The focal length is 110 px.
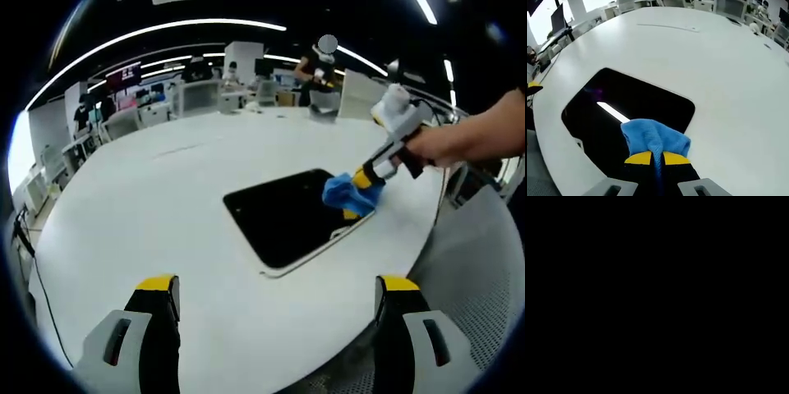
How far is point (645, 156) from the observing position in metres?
0.09

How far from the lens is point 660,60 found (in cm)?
24.2

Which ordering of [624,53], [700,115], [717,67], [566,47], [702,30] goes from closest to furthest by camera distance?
[700,115] < [717,67] < [624,53] < [702,30] < [566,47]

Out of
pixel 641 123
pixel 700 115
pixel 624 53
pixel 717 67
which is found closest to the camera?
pixel 641 123

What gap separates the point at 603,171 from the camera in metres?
0.11

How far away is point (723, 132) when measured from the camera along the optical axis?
0.450 ft

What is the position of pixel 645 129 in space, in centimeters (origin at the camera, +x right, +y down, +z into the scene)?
(-1.5, 3.7, 12.7)

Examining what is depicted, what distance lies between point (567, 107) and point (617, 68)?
0.484ft

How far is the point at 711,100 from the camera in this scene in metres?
0.17

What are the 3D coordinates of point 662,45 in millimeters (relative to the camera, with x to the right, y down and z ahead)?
(13, -145, 286)

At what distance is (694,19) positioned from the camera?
46.0 cm

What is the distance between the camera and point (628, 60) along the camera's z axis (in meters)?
0.26

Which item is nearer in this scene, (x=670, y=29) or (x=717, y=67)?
(x=717, y=67)

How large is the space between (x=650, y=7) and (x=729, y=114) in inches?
47.54

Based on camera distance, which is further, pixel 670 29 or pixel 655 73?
pixel 670 29

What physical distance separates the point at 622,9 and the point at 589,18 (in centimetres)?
208.6

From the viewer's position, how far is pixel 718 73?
208 mm

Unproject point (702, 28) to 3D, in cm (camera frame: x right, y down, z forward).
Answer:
(18.5, -28.6, 37.0)

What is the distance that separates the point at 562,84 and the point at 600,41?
250mm

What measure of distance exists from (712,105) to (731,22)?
746 millimetres

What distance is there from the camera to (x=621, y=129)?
0.13 m

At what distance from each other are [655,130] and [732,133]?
0.379 feet

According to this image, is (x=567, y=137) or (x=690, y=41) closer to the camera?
(x=567, y=137)
